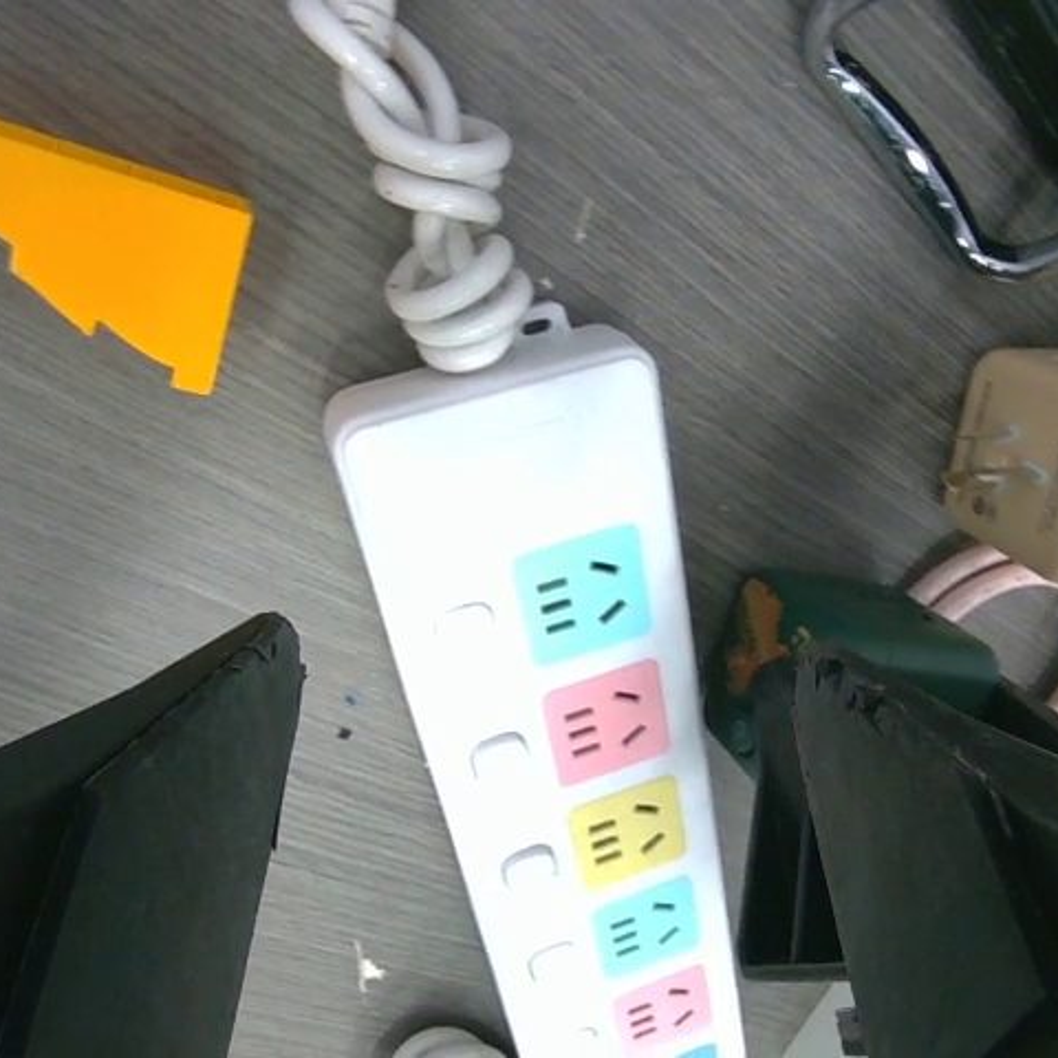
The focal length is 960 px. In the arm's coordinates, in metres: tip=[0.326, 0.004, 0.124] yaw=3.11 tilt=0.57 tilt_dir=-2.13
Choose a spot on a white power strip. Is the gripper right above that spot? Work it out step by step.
White power strip: pixel (501, 461)
Where the gripper would land: (445, 482)
Offset right in the image ≈ 0.013 m
Offset up in the image ≈ 0.003 m
Image right, in the arm's axes = (cos(yaw), sin(yaw)) = (cos(3.11), sin(3.11)) = (-1.000, 0.032)
Image up, in the arm's axes = (-sin(yaw), cos(yaw)) = (-0.032, -1.000)
Move = offset right × image right + offset up × image up = 0.013 × (-1.000, 0.032) + 0.003 × (-0.032, -1.000) = (-0.013, -0.003) m
New position = tip + move = (0.326, 0.004) + (-0.013, -0.003) = (0.313, 0.001) m
Distance to move = √((-0.013)² + (-0.003)²) = 0.013 m
Lined up (within 0.02 m)? 0.013 < 0.02, so yes
